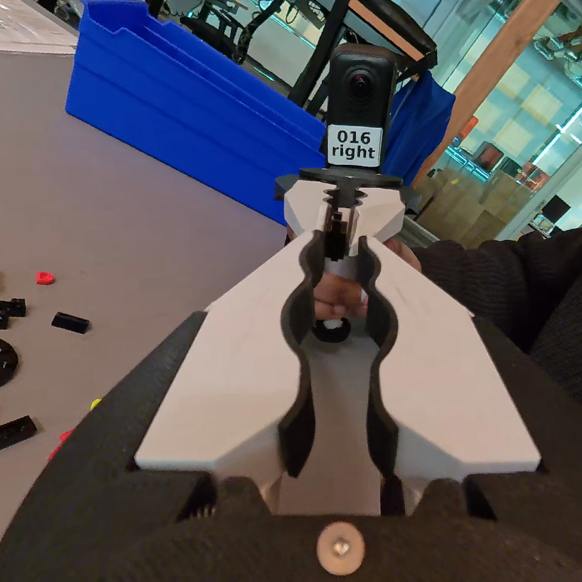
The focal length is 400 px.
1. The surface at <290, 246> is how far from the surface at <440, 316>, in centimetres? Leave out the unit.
5.2
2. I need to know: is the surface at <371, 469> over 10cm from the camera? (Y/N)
Y
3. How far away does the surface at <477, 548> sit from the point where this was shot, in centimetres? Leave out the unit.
4.9
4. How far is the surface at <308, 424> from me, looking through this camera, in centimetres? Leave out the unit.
7.2
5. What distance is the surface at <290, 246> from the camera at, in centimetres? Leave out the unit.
12.3
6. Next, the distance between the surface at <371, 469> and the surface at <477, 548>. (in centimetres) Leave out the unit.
23.9
